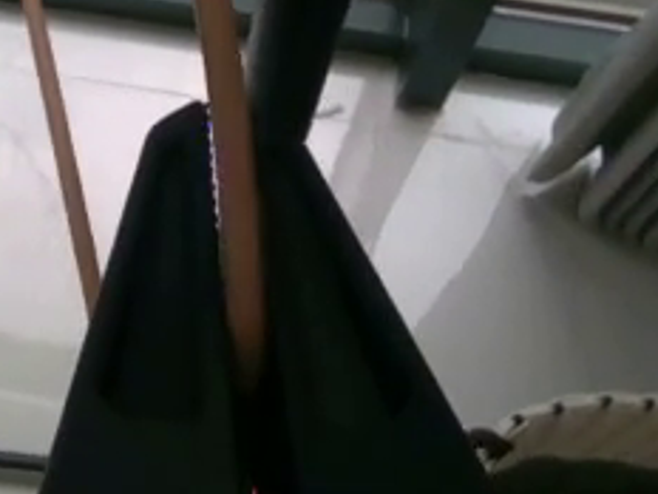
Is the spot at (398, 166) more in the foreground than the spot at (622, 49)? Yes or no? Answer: No
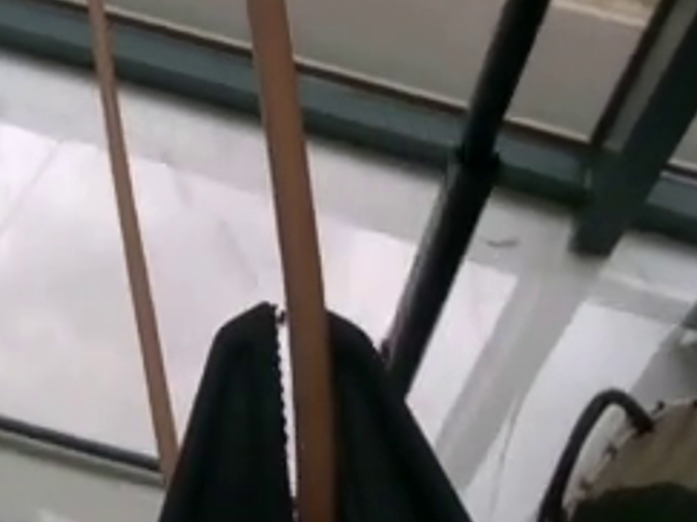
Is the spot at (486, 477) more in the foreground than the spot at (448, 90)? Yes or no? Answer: Yes
